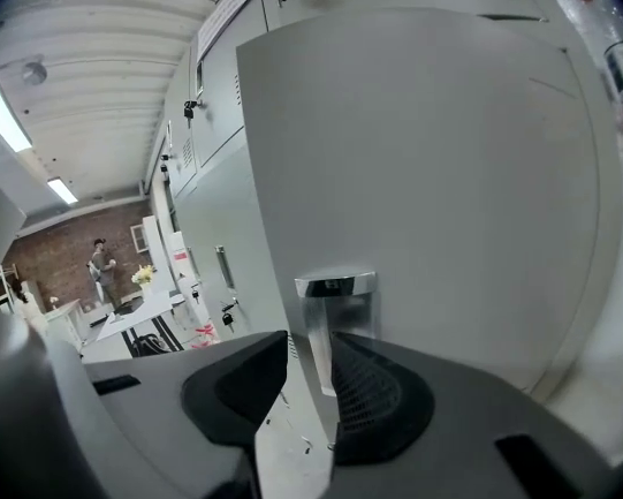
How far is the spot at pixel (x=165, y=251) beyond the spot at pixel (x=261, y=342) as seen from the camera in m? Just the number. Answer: 3.15
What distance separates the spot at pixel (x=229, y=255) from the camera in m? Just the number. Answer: 0.33
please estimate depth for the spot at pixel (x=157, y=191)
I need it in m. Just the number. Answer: 2.95
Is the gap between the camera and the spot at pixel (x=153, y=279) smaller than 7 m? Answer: Yes
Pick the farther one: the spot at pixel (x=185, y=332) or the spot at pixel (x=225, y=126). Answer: spot at pixel (x=185, y=332)
